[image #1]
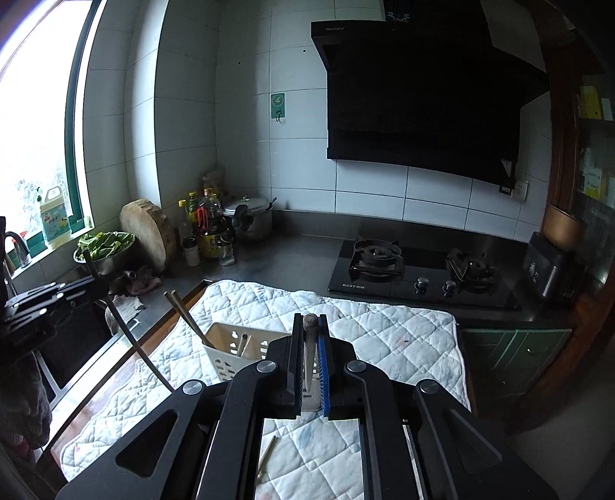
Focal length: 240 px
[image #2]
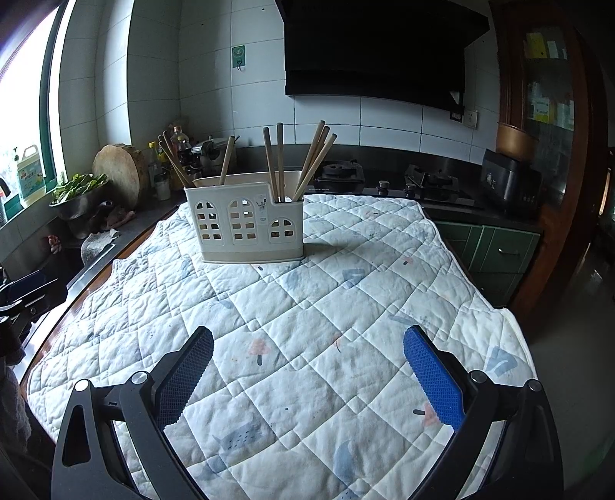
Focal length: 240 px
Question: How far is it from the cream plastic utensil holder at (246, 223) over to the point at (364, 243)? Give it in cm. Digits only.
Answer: 23.1

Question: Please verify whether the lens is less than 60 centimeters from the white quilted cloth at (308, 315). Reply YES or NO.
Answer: YES

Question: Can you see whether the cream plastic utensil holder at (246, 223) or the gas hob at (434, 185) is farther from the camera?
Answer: gas hob

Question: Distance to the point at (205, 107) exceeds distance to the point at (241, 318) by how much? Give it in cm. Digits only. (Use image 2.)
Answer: 69.9

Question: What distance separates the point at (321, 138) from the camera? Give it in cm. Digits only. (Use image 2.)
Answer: 26.7

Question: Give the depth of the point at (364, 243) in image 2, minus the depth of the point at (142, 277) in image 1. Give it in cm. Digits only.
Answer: -28.2

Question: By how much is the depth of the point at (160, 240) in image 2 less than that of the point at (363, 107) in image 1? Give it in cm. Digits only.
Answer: 29.8

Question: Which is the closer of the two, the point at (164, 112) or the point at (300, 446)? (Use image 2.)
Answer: point at (300, 446)

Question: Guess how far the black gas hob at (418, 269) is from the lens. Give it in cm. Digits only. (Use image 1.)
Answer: 87.0

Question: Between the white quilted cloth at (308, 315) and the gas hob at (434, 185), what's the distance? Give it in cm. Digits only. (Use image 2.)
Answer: 86.2

